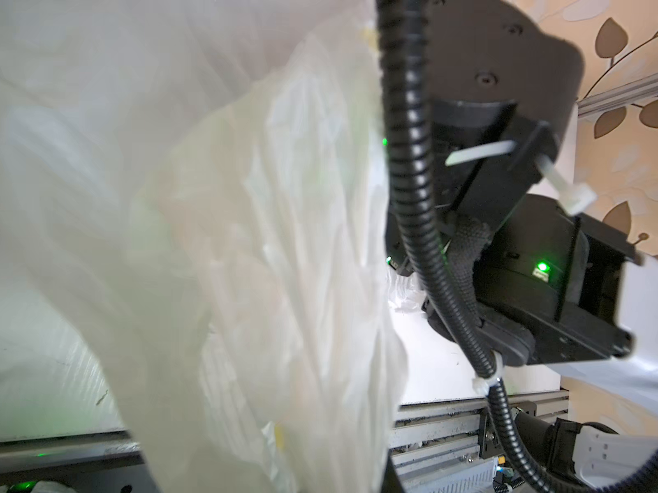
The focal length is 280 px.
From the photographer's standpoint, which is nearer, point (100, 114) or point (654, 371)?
point (654, 371)

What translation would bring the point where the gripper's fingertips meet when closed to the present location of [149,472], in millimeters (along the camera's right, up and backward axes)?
(-133, -98, -110)

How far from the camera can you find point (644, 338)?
11.3cm

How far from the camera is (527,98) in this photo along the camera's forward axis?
0.262 ft

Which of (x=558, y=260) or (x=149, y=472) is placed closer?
(x=558, y=260)

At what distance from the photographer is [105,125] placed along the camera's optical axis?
7.96 inches

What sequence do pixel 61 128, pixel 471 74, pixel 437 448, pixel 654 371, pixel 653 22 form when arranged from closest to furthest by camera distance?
pixel 471 74 < pixel 654 371 < pixel 61 128 < pixel 437 448 < pixel 653 22

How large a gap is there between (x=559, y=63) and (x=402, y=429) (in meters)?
0.371

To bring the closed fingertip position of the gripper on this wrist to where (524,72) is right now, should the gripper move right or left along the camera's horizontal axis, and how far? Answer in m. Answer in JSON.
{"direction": "right", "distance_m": 0.055}

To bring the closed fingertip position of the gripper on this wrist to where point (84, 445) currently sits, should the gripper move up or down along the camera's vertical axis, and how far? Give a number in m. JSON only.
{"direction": "down", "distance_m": 0.071}

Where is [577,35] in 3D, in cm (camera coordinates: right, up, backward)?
(55.0, 43.8, -55.3)

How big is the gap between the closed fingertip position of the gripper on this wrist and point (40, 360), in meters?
0.206

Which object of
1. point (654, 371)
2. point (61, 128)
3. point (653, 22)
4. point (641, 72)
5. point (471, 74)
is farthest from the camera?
point (641, 72)

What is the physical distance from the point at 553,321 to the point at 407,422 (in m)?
0.293

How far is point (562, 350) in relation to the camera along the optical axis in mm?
122

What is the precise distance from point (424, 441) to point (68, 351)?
15.16 inches

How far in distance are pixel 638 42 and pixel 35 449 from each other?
1.062m

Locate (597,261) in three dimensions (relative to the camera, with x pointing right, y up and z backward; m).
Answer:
(0.149, -0.008, -0.138)

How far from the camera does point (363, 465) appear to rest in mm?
63

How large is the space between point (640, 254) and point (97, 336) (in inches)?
13.09

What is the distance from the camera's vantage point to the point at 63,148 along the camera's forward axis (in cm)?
19.2

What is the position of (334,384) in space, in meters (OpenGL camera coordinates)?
(0.002, -0.040, -0.086)

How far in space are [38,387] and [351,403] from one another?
212mm

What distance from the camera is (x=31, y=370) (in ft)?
0.602

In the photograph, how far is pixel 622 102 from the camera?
0.640 m

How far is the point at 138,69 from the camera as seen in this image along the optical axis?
0.209 metres

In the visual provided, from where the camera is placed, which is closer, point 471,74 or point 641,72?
point 471,74
